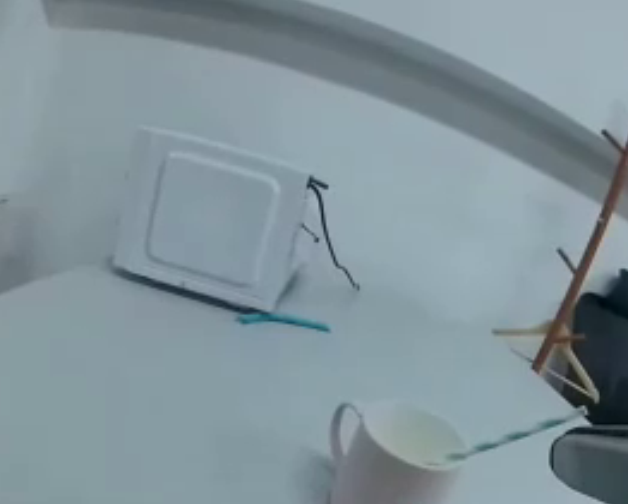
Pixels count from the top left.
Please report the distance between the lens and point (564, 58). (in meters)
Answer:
0.915 meters
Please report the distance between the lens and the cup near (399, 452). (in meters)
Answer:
0.195 meters
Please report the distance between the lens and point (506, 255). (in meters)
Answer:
1.107 meters
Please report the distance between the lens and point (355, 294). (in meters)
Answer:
0.985 meters
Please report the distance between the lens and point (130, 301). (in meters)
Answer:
0.543 meters
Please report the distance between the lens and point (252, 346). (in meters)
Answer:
0.500 meters
